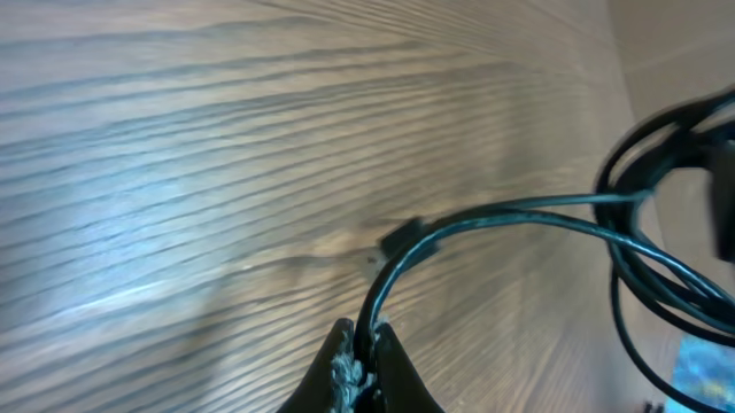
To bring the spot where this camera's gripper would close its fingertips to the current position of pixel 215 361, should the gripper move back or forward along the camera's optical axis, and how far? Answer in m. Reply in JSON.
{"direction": "forward", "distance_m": 0.050}

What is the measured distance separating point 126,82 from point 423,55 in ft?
0.670

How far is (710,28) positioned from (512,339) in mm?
827

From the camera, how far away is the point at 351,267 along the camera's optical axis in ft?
0.657

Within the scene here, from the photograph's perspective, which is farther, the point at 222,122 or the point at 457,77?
the point at 457,77

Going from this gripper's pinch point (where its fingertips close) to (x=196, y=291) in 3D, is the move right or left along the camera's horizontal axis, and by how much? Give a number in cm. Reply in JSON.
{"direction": "left", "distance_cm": 6.6}

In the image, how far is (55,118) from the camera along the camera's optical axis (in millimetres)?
123

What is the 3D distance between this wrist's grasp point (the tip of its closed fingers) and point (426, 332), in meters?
0.150

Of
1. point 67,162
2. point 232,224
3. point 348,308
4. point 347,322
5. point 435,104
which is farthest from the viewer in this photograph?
point 435,104

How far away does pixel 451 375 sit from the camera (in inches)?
9.59

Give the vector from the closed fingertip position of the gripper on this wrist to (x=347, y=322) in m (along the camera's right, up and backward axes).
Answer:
(-0.004, 0.006, 0.005)

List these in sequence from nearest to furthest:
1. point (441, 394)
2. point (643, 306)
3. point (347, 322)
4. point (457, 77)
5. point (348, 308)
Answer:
point (347, 322)
point (348, 308)
point (441, 394)
point (457, 77)
point (643, 306)

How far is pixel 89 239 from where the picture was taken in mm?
124

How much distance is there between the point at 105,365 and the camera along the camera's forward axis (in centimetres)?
12.2

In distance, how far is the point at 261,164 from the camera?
0.568ft

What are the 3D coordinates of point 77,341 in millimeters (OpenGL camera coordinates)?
(-93, -43, -118)

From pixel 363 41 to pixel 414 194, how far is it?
0.103 meters

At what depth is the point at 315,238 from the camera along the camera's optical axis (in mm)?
187

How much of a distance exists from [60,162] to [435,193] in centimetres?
20.5

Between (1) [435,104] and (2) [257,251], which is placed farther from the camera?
(1) [435,104]

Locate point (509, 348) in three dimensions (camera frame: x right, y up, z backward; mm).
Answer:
(113, -113, -299)

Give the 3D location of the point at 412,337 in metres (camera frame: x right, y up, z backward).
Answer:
(0.027, -0.078, -0.224)

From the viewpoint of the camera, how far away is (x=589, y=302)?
0.439m

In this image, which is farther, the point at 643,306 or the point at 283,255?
the point at 643,306

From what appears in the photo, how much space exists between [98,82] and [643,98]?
0.981m

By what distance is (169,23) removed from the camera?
0.154m
